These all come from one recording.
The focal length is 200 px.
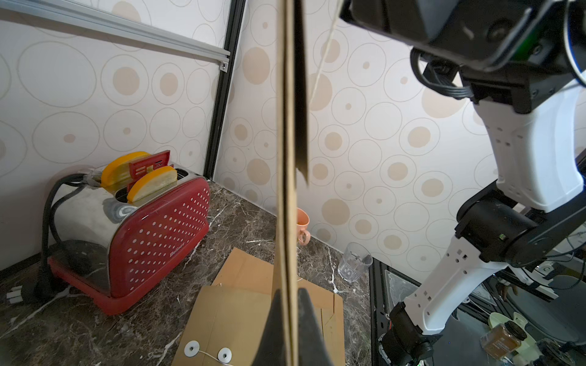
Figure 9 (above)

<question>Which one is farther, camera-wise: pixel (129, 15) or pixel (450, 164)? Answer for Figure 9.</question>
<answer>pixel (450, 164)</answer>
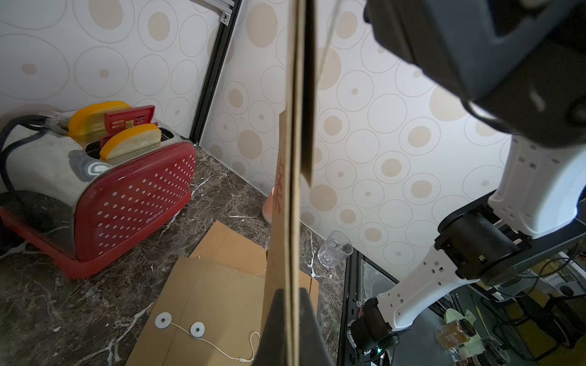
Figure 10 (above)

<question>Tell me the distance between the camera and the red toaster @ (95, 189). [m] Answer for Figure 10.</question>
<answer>0.28</answer>
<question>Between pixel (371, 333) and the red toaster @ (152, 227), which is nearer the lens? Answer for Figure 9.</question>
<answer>red toaster @ (152, 227)</answer>
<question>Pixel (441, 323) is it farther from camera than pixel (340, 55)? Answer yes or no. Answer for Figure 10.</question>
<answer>Yes</answer>
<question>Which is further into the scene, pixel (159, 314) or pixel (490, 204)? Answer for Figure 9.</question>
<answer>pixel (159, 314)</answer>
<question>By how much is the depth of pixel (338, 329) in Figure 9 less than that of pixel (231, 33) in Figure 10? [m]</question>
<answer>0.15</answer>
